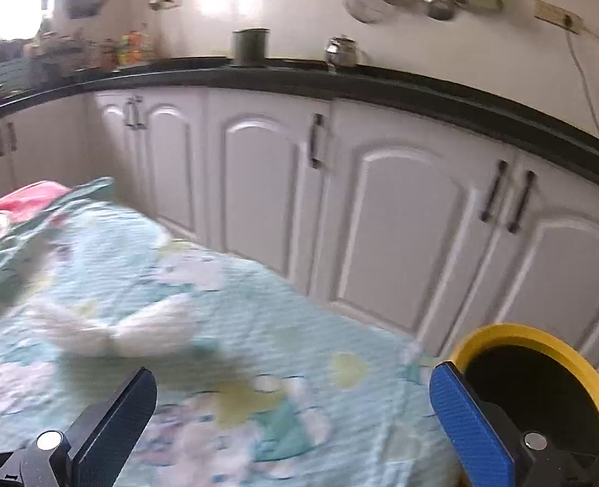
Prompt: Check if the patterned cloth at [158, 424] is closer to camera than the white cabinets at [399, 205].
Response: Yes.

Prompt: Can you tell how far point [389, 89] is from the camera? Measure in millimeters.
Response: 594

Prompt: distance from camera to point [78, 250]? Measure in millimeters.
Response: 331

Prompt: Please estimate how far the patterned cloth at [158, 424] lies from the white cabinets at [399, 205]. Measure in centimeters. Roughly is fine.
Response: 63

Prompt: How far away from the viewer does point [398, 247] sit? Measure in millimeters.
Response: 737

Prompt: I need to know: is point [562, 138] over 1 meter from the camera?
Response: No.

